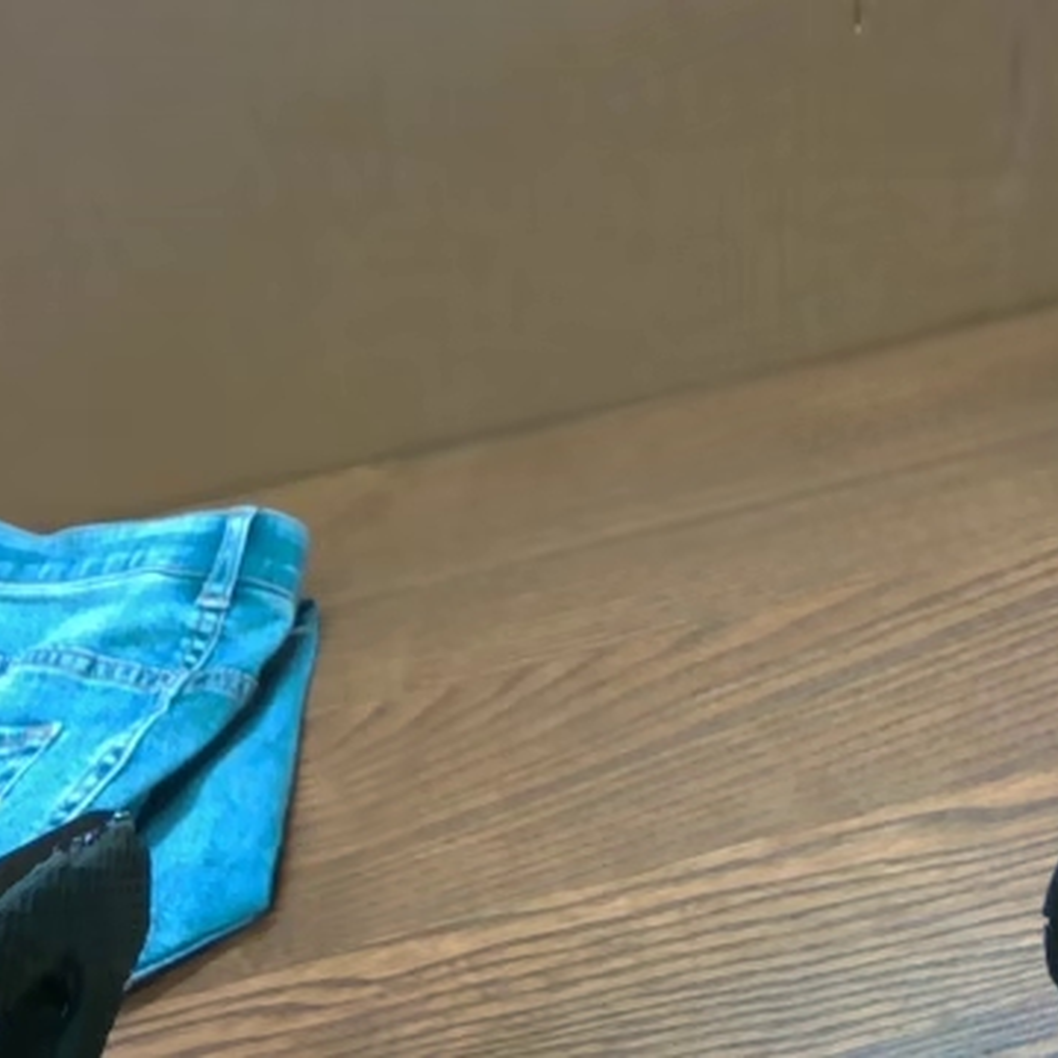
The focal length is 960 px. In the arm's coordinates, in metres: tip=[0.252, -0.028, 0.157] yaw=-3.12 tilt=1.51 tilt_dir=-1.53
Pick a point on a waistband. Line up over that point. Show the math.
Waistband: at (239, 545)
Spot straight below the gripper: below the picture
Error right in the picture ≈ -0.177 m
Error up in the picture ≈ 0.283 m
Picture right, in the arm's axes = (cos(yaw), sin(yaw)) = (cos(-3.12), sin(-3.12)) = (-1.000, -0.022)
Picture up, in the arm's axes = (-sin(yaw), cos(yaw)) = (0.022, -1.000)
Move = error right × picture right + error up × picture up = -0.177 × (-1.000, -0.022) + 0.283 × (0.022, -1.000) = (0.183, -0.279) m
Target = tip + move = (0.252, -0.028) + (0.183, -0.279) = (0.435, -0.307) m
Length of the move = √(0.183² + (-0.279)²) = 0.334 m
Lined up before moving (within 0.02 m)? 0.334 ≥ 0.02, so no
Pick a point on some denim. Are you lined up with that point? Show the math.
Denim: at (30, 677)
Spot straight below the gripper: below the picture
Error right in the picture ≈ -0.251 m
Error up in the picture ≈ 0.228 m
Picture right, in the arm's axes = (cos(yaw), sin(yaw)) = (cos(-3.12), sin(-3.12)) = (-1.000, -0.022)
Picture up, in the arm's axes = (-sin(yaw), cos(yaw)) = (0.022, -1.000)
Move = error right × picture right + error up × picture up = -0.251 × (-1.000, -0.022) + 0.228 × (0.022, -1.000) = (0.256, -0.222) m
Target = tip + move = (0.252, -0.028) + (0.256, -0.222) = (0.508, -0.250) m
Length of the move = √(0.256² + (-0.222)²) = 0.339 m
Lined up (within 0.02 m)? 0.339 ≥ 0.02, so no
